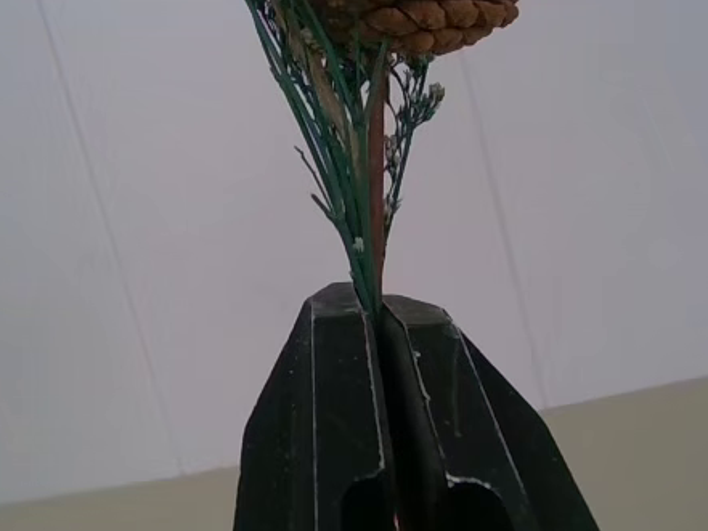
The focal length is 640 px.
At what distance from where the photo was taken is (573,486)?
6.4 cm

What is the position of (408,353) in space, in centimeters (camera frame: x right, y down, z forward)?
(0.6, 1.0, 7.3)

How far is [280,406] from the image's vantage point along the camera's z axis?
0.069 m

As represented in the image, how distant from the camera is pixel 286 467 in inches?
2.43

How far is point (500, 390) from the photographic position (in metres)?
0.071

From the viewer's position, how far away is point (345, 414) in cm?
6.5

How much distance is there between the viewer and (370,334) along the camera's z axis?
76 mm

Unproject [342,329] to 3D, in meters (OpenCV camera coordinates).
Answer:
(-0.001, 0.008, 0.077)

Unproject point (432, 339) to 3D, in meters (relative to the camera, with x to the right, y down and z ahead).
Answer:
(0.009, 0.009, 0.075)

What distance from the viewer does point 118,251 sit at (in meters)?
0.644

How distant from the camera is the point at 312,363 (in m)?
0.072

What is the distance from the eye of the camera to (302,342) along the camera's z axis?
0.076 meters
